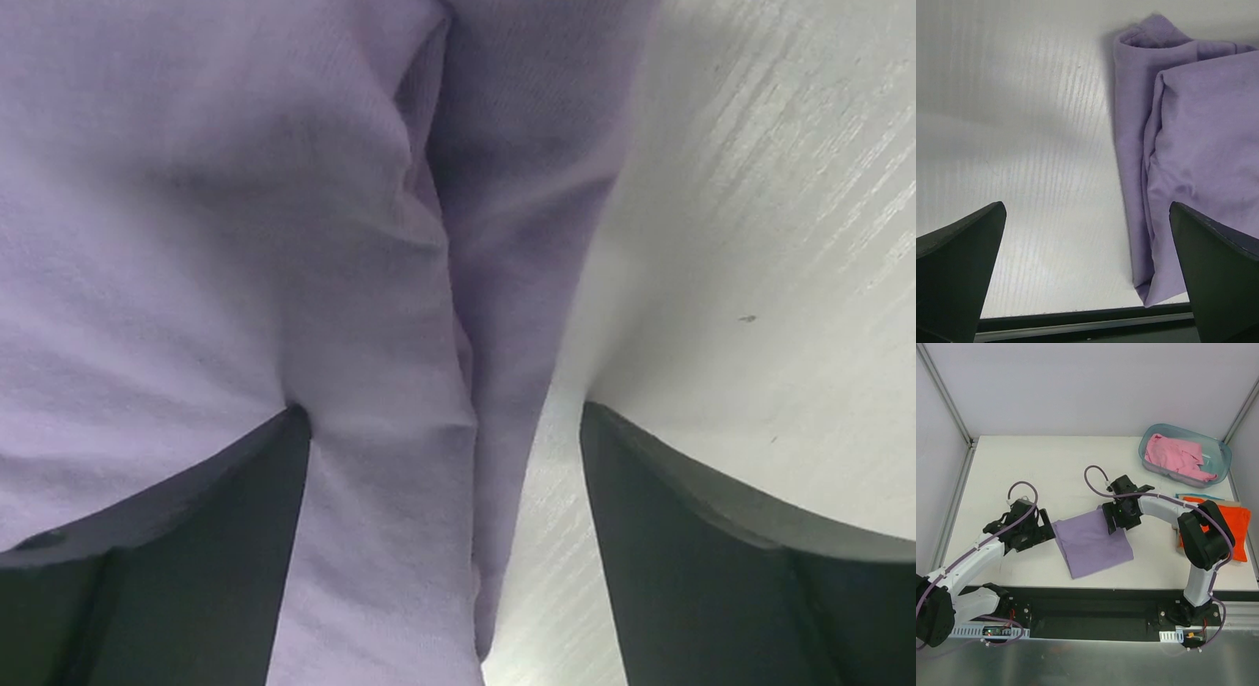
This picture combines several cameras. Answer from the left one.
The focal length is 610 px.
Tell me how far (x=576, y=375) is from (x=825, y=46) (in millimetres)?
78

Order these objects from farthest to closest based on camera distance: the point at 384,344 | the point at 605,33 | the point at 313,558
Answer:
1. the point at 313,558
2. the point at 384,344
3. the point at 605,33

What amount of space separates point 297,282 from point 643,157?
0.229 ft

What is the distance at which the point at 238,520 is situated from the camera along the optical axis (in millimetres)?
98

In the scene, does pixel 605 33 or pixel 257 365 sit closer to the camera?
pixel 605 33

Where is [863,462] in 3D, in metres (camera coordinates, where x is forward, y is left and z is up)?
(0.146, -0.097, -0.028)

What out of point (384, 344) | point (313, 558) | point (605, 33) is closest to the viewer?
point (605, 33)

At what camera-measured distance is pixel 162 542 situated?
2.87 inches

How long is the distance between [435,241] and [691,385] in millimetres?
70

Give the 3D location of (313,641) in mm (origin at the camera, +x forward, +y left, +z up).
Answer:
(176, 42, -87)

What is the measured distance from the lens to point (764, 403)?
5.54 inches

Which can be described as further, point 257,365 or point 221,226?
point 257,365

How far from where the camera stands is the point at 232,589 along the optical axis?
0.095 meters

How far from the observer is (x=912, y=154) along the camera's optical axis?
10.8cm

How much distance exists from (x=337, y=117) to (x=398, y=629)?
133 mm

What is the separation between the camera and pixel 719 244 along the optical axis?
4.78 inches

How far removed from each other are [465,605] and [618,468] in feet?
0.228

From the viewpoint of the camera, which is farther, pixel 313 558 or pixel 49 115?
pixel 313 558

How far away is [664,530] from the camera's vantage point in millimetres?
92

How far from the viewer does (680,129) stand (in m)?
0.111

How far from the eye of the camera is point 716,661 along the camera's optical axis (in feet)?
0.247

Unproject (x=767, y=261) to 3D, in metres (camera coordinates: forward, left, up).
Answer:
(0.122, -0.061, 0.016)

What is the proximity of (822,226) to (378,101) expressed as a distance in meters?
0.086
